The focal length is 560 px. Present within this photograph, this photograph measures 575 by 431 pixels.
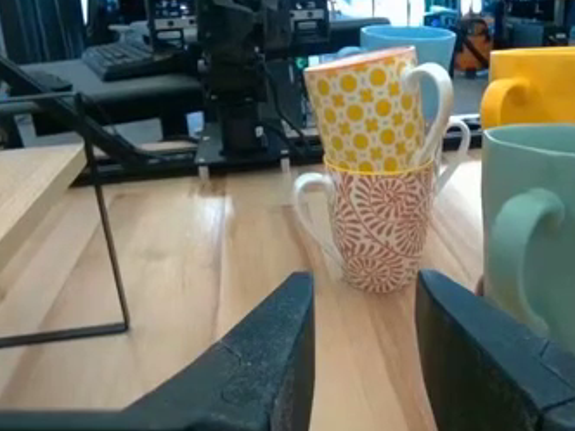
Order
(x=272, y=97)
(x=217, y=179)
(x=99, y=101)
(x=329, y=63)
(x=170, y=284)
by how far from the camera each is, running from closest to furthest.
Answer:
(x=329, y=63) < (x=170, y=284) < (x=217, y=179) < (x=272, y=97) < (x=99, y=101)

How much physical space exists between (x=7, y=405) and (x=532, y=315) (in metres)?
0.323

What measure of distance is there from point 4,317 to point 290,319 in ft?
1.485

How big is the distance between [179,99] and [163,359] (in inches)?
29.45

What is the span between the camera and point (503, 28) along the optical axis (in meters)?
4.873

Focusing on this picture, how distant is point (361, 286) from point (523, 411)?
40.2 cm

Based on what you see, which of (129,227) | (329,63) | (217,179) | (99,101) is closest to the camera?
(329,63)

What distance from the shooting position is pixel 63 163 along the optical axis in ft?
1.114

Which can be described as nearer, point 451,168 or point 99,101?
point 451,168

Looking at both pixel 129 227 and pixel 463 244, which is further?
pixel 129 227

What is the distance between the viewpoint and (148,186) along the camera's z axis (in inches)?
29.11

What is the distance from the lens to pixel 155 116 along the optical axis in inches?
42.40

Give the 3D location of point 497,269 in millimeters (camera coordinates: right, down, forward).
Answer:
(83, 21, 220)

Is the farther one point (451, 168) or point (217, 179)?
point (217, 179)

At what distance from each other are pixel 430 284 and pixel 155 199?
0.620m

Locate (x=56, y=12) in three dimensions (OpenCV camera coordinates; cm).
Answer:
(-155.7, -137.2, 386.2)

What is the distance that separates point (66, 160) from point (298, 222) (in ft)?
0.956

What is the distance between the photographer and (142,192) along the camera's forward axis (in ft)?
2.361

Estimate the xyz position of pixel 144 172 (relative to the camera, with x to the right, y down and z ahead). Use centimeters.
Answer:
(-18.8, -5.8, 76.0)

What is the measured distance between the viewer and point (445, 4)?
4.811 meters

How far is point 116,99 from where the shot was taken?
3.437 feet

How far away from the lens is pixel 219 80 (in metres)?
0.708

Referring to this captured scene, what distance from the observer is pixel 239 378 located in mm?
66
